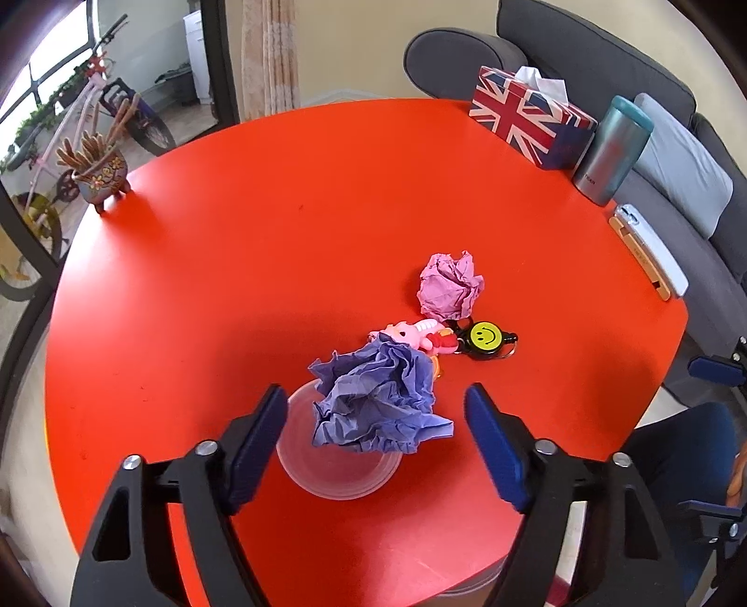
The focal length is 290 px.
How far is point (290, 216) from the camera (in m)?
0.22
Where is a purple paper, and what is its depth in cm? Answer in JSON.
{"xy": [377, 405], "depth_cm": 10.0}
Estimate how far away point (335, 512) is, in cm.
12.4
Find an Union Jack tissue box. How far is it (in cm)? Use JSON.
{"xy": [551, 131], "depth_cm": 25.5}
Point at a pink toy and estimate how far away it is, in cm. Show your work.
Location: (429, 335)
Edges: (388, 325), (458, 344)
Size in pixels = √((458 - 388)² + (344 - 325)²) = 73 px
Actual size ≈ 3.9 cm
Distance from the camera = focal length · actual size / size in pixels = 290 · 3.9 / 73 = 15.5 cm
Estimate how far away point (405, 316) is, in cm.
18.2
